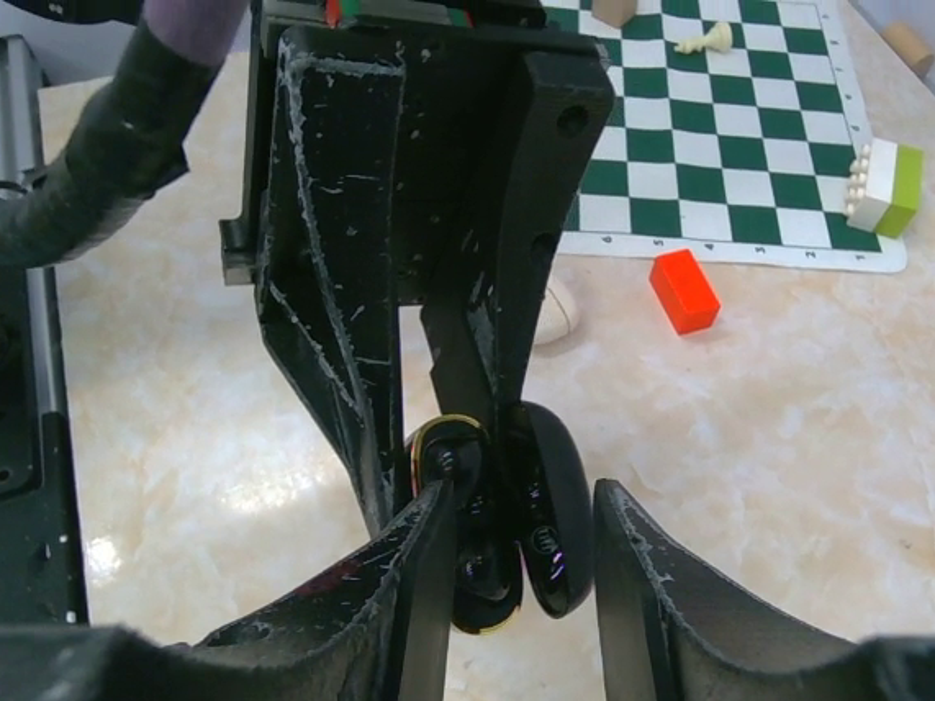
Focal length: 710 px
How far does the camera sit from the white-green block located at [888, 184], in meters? 0.508
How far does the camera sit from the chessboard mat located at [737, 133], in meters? 0.568
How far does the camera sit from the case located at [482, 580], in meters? 0.163
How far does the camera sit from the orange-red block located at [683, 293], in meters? 0.460
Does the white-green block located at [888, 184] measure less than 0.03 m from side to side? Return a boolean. false
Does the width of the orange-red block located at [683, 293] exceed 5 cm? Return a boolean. false
